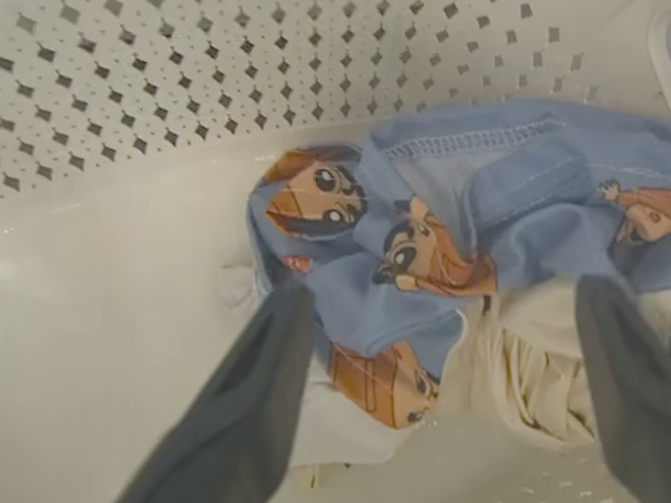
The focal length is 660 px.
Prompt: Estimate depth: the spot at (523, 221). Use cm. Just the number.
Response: 16.4

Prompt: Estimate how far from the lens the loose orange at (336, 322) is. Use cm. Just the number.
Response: Not in frame

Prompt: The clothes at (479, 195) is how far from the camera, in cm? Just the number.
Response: 16.8

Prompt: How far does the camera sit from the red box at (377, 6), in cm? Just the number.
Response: Not found

